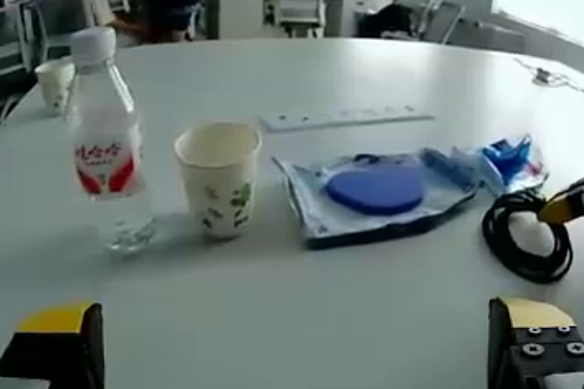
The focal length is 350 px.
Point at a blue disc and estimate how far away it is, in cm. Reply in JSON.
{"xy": [373, 189], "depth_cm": 34.5}
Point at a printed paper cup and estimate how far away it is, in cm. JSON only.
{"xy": [219, 176], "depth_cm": 25.2}
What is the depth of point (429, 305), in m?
0.236
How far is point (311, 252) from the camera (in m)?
0.285
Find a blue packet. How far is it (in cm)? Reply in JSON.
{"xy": [503, 159], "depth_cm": 38.9}
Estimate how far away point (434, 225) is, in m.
0.318
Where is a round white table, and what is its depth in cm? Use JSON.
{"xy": [268, 378], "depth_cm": 18.5}
